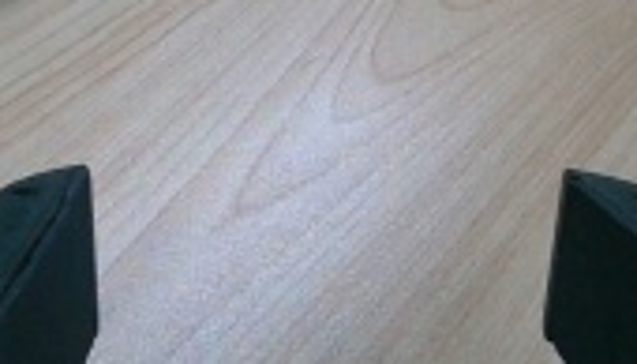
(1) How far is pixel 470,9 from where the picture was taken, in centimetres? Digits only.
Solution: 19.5
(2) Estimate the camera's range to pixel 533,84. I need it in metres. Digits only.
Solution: 0.180
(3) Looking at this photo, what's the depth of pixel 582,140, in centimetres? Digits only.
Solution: 17.1
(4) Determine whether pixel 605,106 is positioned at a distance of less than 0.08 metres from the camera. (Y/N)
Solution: N
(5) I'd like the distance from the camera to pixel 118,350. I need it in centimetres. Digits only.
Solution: 13.6
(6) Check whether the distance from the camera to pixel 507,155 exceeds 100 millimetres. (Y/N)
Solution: Y
